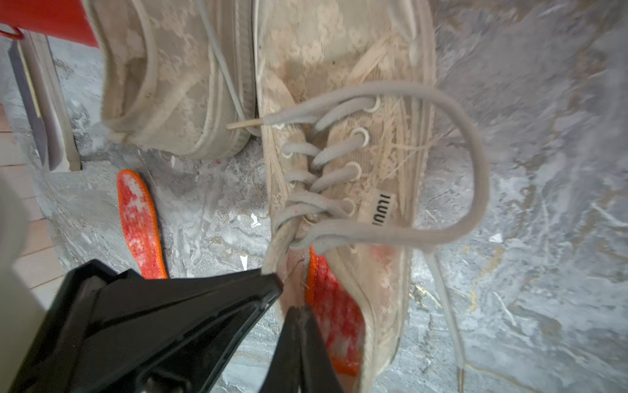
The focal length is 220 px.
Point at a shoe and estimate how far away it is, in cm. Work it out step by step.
Position in the image: (345, 56)
Opposite edges: (268, 195), (488, 195)
Span in the image = 488 - 268 = 220 px
Physical span ≈ 12.9 cm
Distance = focal length × physical span / span in the image = 220 × 12.9 / 220 = 12.9 cm
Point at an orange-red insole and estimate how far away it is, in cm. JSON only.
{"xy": [138, 216], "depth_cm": 29.2}
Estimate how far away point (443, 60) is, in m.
0.125
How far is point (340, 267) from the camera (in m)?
0.092
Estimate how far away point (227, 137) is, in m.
0.174
